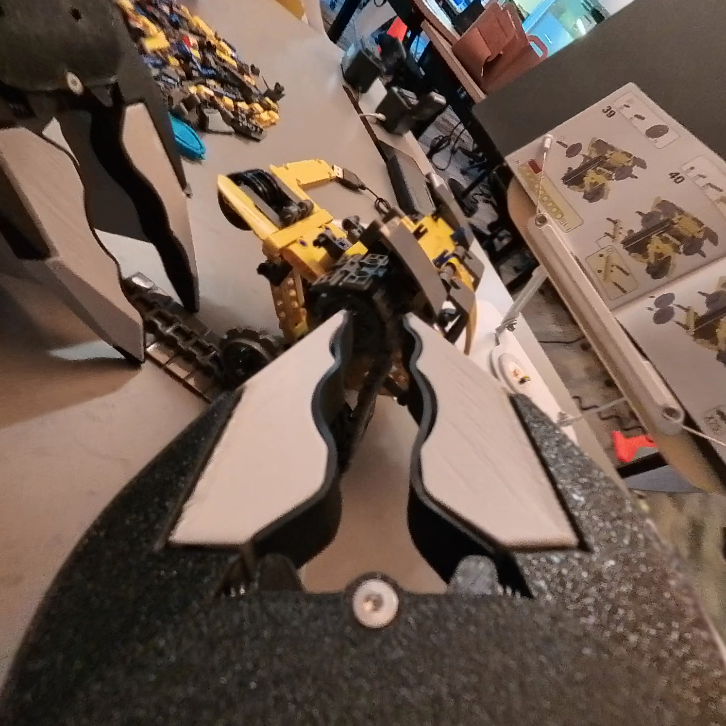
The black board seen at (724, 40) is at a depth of 314 millimetres.
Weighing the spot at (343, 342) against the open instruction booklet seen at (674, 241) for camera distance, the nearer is the spot at (343, 342).
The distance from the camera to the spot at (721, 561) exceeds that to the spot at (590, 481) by 2925 millimetres.
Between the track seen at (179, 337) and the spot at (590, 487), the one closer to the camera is the spot at (590, 487).
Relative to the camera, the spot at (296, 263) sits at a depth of 206 millimetres.
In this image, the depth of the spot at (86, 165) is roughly 189 millimetres.
